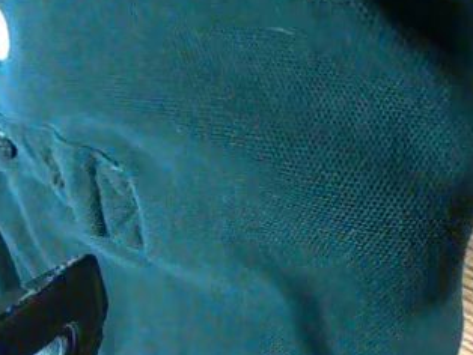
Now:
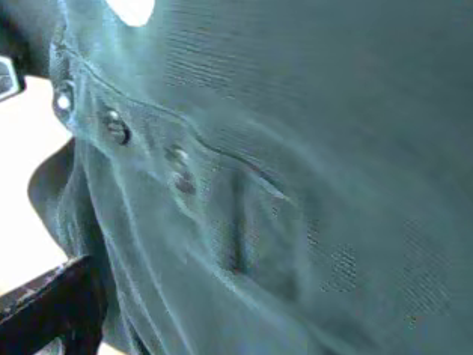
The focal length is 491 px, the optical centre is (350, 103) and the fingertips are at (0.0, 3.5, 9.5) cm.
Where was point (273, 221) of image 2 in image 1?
[118, 191]
